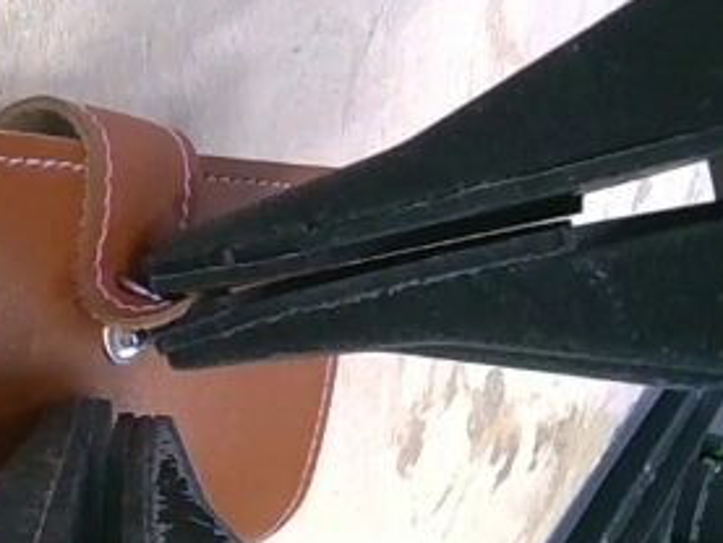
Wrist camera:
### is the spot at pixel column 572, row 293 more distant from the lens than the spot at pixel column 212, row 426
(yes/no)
no

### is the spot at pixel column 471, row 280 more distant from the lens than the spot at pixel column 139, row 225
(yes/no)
no

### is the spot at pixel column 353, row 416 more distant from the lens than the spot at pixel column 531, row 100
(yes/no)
yes

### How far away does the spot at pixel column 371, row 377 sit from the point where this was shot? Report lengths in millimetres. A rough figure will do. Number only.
277

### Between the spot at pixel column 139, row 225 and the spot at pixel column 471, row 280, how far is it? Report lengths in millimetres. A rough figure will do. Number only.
48

